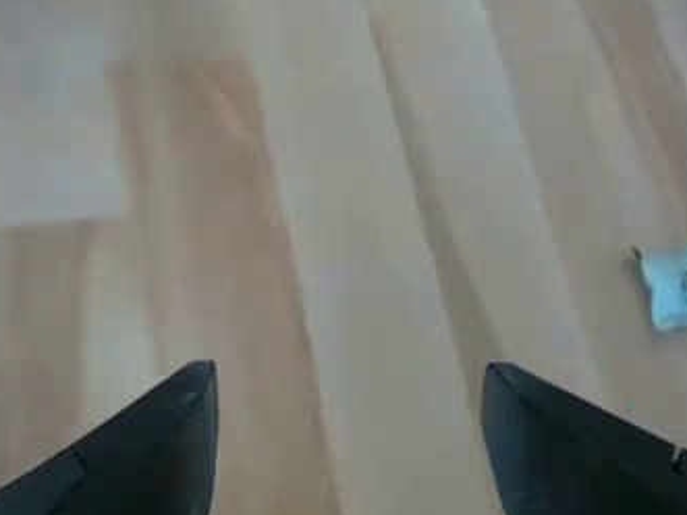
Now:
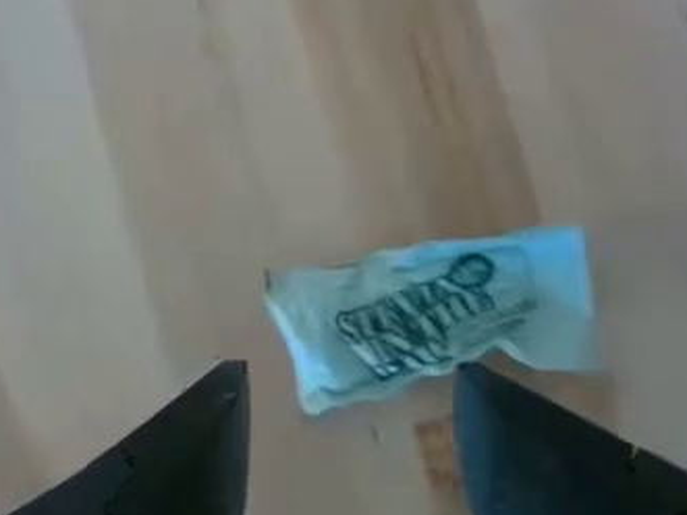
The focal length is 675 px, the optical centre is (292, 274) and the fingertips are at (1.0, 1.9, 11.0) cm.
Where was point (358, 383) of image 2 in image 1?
[686, 315]
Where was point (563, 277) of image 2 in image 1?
out of view
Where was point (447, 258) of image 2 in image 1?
out of view
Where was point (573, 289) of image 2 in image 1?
out of view
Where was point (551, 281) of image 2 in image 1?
out of view
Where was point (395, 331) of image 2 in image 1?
out of view
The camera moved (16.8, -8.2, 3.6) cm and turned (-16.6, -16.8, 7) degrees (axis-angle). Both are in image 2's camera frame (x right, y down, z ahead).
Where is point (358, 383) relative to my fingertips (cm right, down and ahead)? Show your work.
In image 1: (686, 315)
Lens distortion: small
With the camera's turn undone = (686, 315) rotated by (16.6, 16.8, -7) degrees = (1034, 19)
Disparity in x = 1034 - 358 = 676 px
Pixels from centre = 1034 - 292 = 742 px
Depth = (focal length · move right - pixels from centre · move ahead) / disparity = (675 · 16.8 - 742 · 3.6) / 676 = (11340 - 2671.2) / 676 = 8668.8 / 676 = 12.8 cm
Right of the camera = (x - centre x) · depth / focal length = (358 - 292) · 12.8 / 675 = 1.3 cm
Down from the camera = (y - centre y) · depth / focal length = (383 - 274) · 12.8 / 675 = 2.1 cm
From the fingertips = (right, down, depth) - fingertips = (1.3, 2.1, 12.8) - (1.0, 1.9, 11.0) = (0.3, 0.2, 1.8) cm
Between the fingers? no
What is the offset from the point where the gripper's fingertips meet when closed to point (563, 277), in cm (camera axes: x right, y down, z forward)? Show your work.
In image 1: out of view, so can't triangulate
Depth ≈ 11.9 cm
Right of the camera = (x - centre x) · depth / focal length = (563 - 292) · 11.9 / 675 = 4.8 cm
Down from the camera = (y - centre y) · depth / focal length = (277 - 274) · 11.9 / 675 = 0.1 cm
From the fingertips = (right, down, depth) - fingertips = (4.8, 0.1, 11.9) - (1.0, 1.9, 11.0) = (3.8, -1.8, 0.9) cm
Between the fingers? no
